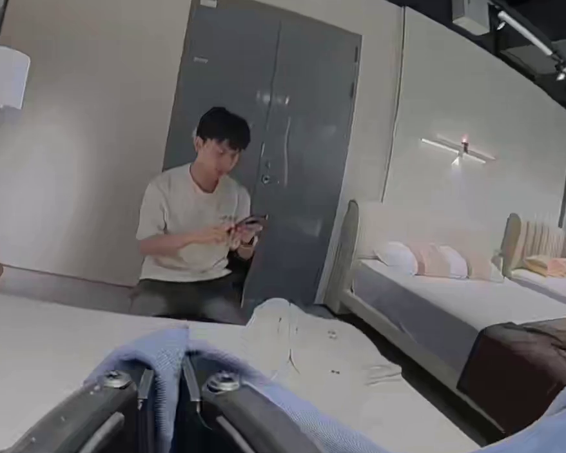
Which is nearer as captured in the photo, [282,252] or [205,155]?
[205,155]

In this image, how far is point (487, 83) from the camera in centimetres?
354.2

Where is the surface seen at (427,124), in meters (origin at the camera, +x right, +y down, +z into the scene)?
(1.402, -0.916, 3.272)

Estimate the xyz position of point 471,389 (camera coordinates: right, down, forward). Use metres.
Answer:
(1.016, 0.818, 1.666)

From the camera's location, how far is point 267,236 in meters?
2.883

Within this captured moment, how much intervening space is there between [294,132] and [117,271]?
1.708 meters

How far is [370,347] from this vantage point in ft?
3.773

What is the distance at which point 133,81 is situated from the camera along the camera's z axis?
225.6 cm

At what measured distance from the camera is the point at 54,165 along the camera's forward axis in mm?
2134

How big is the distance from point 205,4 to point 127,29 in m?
0.618

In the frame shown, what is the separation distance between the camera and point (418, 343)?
213.2cm

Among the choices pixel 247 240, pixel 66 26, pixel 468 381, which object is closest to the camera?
pixel 247 240

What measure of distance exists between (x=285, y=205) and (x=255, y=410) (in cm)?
282.1

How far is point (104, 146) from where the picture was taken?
2259 millimetres

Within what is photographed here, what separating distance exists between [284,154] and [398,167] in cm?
111.1

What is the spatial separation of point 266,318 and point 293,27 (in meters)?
2.366

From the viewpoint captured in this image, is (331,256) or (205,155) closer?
(205,155)

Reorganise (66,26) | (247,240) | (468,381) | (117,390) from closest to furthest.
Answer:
1. (117,390)
2. (247,240)
3. (468,381)
4. (66,26)

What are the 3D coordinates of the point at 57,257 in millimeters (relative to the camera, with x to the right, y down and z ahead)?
(-1584, 244, 2252)

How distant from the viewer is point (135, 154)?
7.729 feet

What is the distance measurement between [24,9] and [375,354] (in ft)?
9.642

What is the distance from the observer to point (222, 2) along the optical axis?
239.4 centimetres
